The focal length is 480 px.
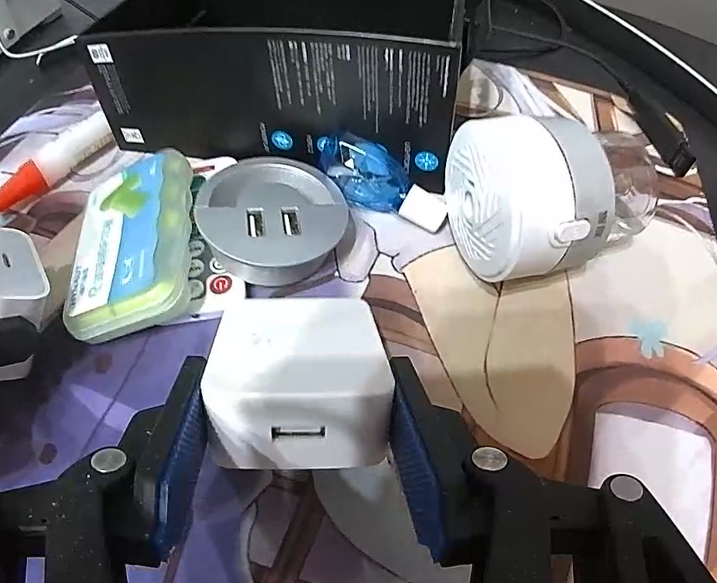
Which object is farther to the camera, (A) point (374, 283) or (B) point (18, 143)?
(B) point (18, 143)

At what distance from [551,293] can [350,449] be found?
10.7 centimetres

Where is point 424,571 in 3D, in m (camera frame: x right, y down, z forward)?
(0.022, 0.083, 0.123)

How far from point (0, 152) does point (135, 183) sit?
0.535ft

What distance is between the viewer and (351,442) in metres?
0.113

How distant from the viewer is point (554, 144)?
13.9 cm

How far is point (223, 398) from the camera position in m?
0.103

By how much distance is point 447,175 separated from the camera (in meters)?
0.180

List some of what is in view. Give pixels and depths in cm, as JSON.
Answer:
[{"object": "larger white USB charger cube", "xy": [297, 386], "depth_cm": 10.8}, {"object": "blue wrapper", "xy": [360, 170], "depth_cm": 18.8}, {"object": "round grey USB hub", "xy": [270, 224], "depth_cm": 16.8}]

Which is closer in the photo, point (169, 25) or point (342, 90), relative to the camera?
point (342, 90)

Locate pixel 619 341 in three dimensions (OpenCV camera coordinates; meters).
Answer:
(0.102, 0.021, 0.164)

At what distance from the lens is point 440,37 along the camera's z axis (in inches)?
9.93

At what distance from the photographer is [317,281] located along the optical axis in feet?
0.595

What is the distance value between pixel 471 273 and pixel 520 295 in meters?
0.021

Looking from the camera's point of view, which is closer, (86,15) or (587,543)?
(587,543)

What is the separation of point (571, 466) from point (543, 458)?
11 millimetres

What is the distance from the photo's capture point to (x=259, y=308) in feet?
0.439

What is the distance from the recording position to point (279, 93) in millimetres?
179
